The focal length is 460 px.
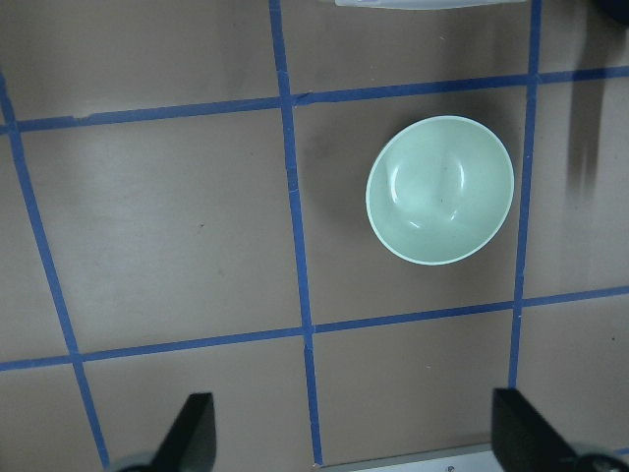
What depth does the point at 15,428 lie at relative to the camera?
49.9 centimetres

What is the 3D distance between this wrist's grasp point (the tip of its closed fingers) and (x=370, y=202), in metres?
0.274

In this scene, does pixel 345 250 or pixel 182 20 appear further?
pixel 345 250

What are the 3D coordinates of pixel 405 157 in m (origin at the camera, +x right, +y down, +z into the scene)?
(0.086, -0.075, 0.441)

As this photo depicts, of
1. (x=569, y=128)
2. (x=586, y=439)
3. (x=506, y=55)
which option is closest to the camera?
(x=506, y=55)

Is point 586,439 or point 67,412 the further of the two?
point 586,439

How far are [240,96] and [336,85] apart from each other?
8.9 centimetres

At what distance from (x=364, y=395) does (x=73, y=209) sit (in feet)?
1.203

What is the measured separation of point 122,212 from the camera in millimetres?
437

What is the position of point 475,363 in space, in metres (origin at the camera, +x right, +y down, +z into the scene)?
(0.184, 0.148, 0.530)

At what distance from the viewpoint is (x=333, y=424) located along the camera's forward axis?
1.763 feet

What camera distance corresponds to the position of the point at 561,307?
518mm

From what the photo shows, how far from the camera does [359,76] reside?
0.420 m

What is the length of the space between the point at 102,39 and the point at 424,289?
0.389 metres

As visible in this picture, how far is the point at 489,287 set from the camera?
1.645 feet

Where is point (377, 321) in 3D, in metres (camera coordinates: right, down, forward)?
(0.067, 0.093, 0.500)

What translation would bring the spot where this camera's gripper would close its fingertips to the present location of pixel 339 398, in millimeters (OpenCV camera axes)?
(15, 130, 367)

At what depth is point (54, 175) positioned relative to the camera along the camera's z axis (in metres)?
0.420

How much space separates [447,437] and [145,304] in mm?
390

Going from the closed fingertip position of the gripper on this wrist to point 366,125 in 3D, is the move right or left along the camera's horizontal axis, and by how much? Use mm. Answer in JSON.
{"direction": "right", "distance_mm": 35}

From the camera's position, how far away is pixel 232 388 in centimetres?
50.9

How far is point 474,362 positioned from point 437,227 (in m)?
0.182

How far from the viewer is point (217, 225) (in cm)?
45.0

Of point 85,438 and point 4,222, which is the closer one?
point 4,222

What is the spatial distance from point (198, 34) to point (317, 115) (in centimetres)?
12.5

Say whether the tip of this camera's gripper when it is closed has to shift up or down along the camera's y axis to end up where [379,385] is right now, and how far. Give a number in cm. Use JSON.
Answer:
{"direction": "down", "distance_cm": 11.5}

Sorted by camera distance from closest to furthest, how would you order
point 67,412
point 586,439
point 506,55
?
point 506,55 → point 67,412 → point 586,439
